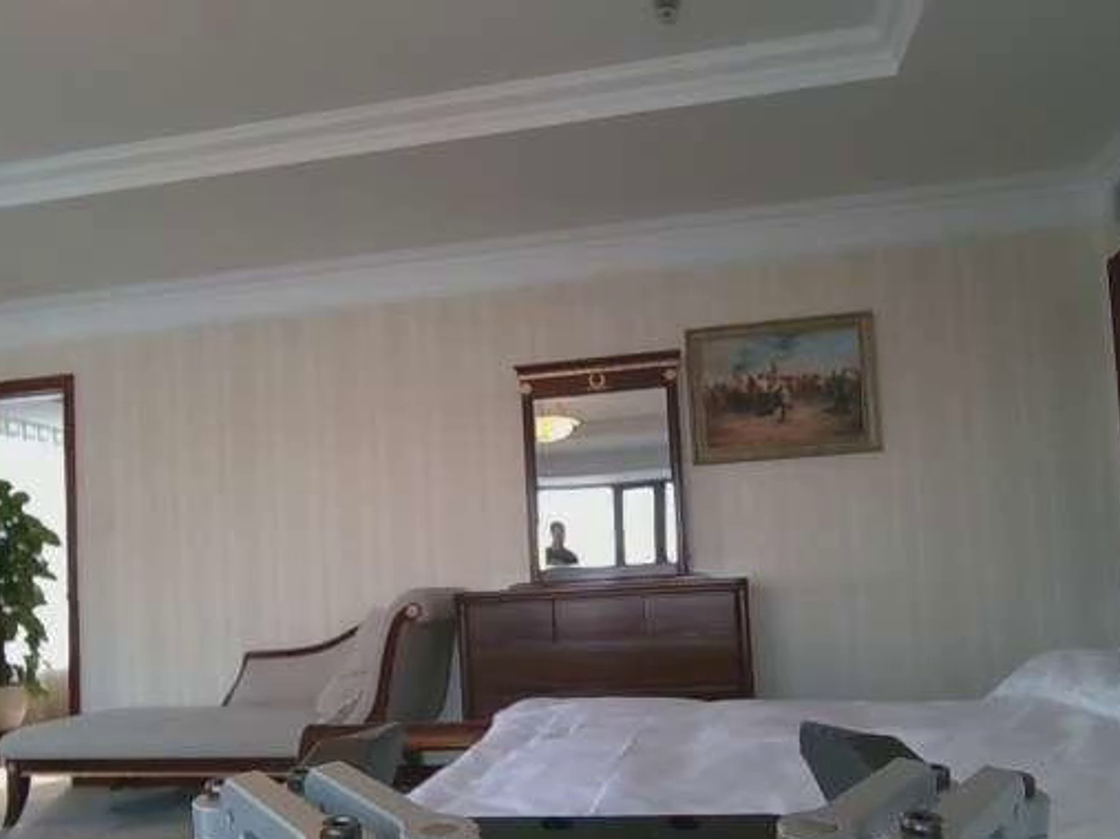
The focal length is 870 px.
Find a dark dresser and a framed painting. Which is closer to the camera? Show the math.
Dark dresser: at (637, 634), depth ≈ 332.0 cm
Framed painting: at (780, 387), depth ≈ 370.7 cm
Compare the depths: 332.0 < 370.7
Closer to the camera: dark dresser
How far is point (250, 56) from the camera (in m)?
2.678
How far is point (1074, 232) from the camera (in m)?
3.532
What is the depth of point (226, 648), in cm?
410.6
